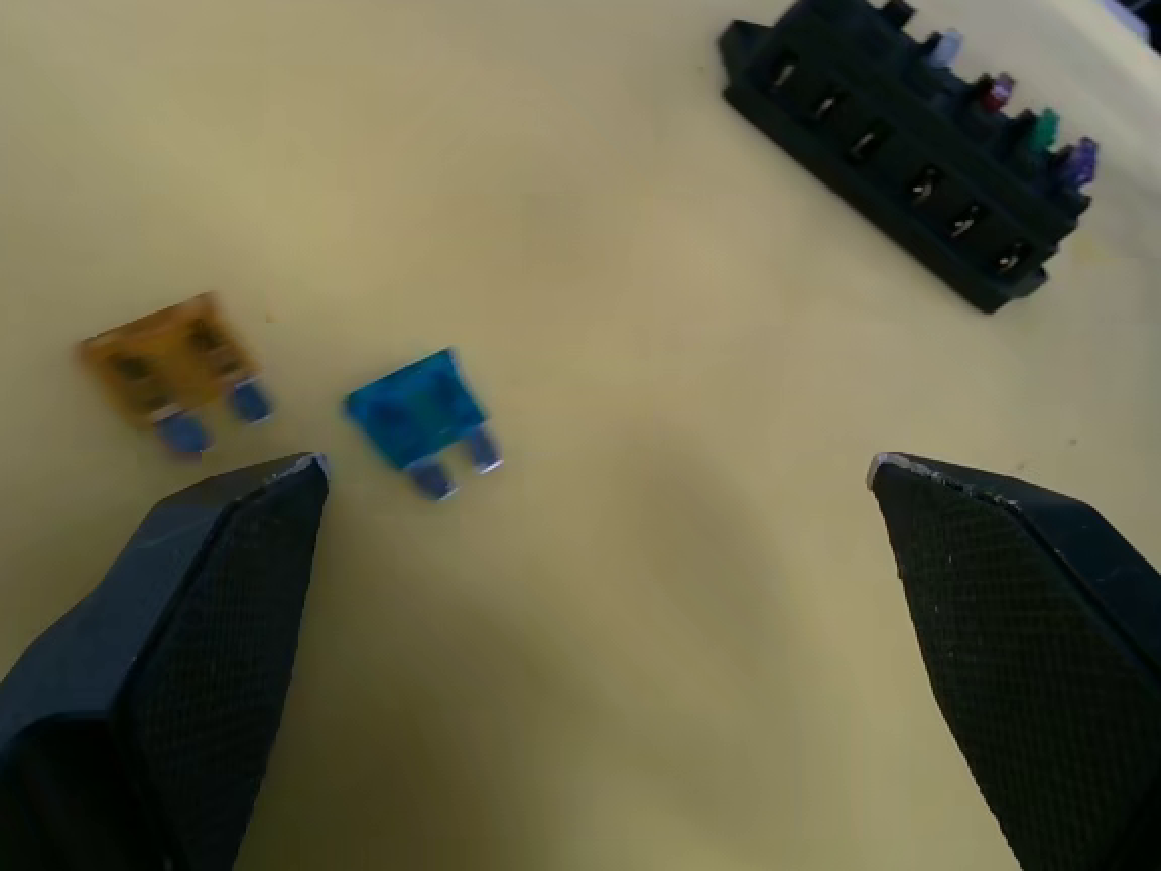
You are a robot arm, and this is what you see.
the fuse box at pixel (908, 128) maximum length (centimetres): 9.3
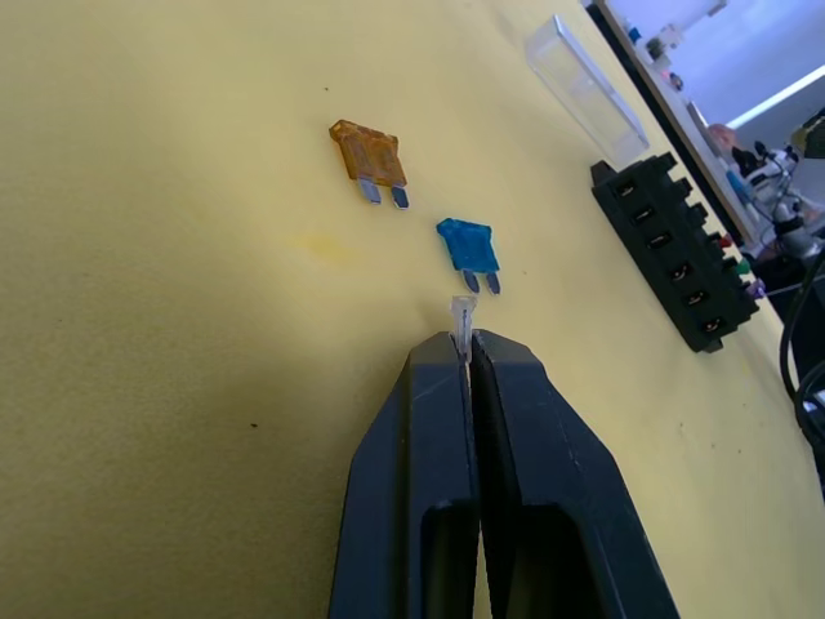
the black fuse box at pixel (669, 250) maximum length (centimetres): 10.4
